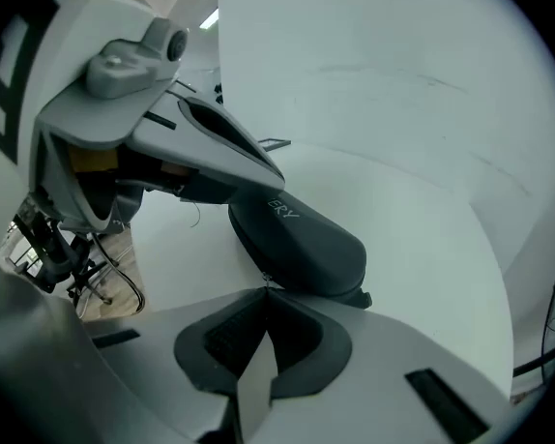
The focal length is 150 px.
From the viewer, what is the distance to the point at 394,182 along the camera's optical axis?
29.5cm

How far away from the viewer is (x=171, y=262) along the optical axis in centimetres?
13.7

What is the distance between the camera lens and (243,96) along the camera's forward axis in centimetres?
60.8

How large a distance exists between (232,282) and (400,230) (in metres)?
0.232

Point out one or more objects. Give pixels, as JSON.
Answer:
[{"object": "glasses case", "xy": [298, 240]}]

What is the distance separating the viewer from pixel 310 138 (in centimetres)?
51.6

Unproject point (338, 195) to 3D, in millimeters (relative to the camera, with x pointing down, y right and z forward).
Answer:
(-46, 109, 245)

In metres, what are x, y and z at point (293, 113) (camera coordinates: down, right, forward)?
(-0.438, 0.070, 0.504)

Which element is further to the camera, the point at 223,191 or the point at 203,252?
the point at 203,252

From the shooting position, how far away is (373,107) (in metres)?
0.323

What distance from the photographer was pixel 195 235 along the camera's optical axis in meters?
0.169

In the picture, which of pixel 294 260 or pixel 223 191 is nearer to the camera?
pixel 223 191

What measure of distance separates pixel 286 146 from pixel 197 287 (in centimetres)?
52.7

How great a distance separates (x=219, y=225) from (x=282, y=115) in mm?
592

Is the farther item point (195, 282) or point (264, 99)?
point (264, 99)

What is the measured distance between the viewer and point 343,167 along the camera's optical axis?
344 millimetres

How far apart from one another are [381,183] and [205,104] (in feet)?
1.170

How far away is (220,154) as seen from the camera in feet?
0.210
